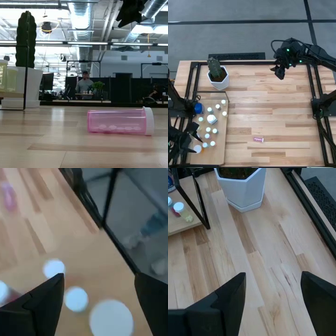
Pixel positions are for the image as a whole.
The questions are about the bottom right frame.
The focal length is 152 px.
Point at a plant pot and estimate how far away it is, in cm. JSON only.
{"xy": [241, 185], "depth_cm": 37.6}
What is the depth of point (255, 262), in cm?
43.2
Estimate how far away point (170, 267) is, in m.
0.443
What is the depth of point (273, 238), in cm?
45.5
